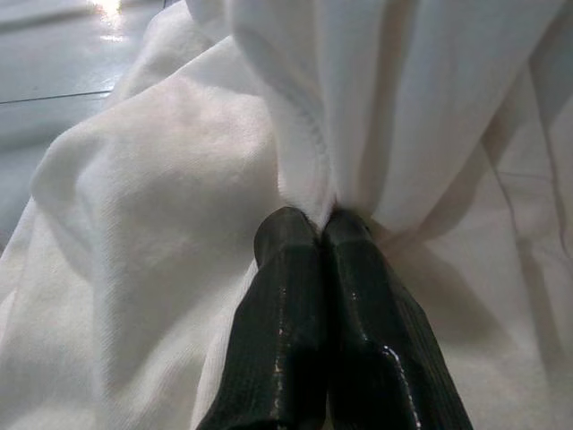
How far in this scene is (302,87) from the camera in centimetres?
8.1

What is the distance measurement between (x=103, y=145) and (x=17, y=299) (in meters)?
0.05

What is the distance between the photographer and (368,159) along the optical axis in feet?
0.28

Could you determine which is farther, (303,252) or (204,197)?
(204,197)

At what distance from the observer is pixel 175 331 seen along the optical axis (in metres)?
0.09

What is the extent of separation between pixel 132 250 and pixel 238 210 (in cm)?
2.8

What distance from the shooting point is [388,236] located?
0.314 ft

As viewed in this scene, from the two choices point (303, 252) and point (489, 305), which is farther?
point (489, 305)

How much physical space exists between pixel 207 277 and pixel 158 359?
2.2 centimetres

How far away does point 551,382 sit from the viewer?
85 mm

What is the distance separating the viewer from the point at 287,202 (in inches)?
3.58

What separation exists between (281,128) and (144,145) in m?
0.04

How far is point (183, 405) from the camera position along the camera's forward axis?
81 millimetres

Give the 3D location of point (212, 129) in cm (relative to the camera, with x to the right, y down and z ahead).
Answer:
(-2.0, -2.3, 10.1)

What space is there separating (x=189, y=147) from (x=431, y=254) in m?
0.07

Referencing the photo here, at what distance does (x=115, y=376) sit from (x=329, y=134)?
73 millimetres

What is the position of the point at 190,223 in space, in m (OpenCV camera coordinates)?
(-0.024, 0.003, 0.093)

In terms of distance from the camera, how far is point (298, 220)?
0.08m

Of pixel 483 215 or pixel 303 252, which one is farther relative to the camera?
pixel 483 215

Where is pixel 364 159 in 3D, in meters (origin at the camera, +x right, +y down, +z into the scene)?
(0.018, -0.012, 0.084)

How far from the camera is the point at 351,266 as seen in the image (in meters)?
0.07
